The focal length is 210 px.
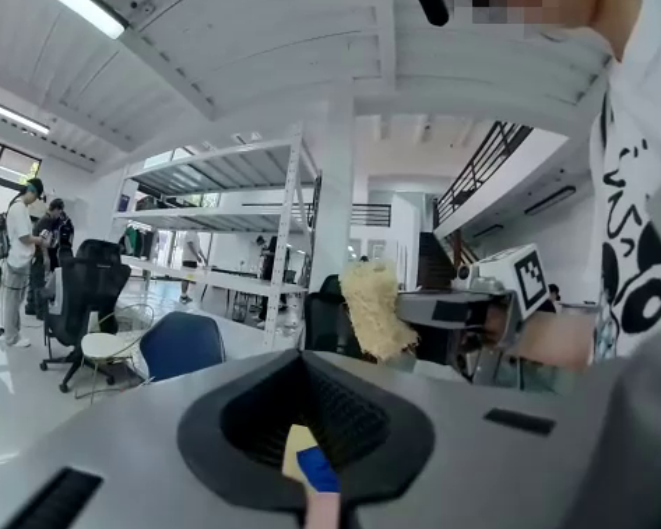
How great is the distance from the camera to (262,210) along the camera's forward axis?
42.46 inches

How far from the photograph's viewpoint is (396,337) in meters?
0.194

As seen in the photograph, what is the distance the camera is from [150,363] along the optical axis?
792 millimetres

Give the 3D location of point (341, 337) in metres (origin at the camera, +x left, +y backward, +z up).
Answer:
(-0.073, -1.260, -0.442)

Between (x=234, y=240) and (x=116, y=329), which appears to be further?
(x=234, y=240)

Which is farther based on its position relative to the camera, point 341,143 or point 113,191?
point 113,191

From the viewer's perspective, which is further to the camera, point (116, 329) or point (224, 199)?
point (224, 199)

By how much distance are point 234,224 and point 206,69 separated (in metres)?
1.615

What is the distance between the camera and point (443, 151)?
6.679 m

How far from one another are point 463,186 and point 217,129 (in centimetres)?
539.9

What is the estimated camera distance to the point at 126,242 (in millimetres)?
3657

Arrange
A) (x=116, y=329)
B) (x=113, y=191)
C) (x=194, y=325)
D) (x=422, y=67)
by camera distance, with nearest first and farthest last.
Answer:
(x=194, y=325) < (x=116, y=329) < (x=422, y=67) < (x=113, y=191)

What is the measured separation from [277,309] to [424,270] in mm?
2752

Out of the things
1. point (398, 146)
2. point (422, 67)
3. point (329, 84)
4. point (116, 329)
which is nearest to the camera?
point (116, 329)

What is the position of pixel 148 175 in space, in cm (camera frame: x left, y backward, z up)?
(171.9, -147.0, 84.3)

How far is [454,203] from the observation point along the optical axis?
528.8 cm

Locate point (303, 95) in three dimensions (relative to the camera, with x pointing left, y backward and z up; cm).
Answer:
(20.4, -167.7, 162.3)

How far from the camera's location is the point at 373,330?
0.639 feet

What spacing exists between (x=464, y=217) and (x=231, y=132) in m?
4.803

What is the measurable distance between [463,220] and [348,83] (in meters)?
4.109

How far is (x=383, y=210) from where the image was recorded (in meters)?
7.281

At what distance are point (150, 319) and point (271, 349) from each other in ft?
3.175

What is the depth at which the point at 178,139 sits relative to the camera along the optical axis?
2.062 metres
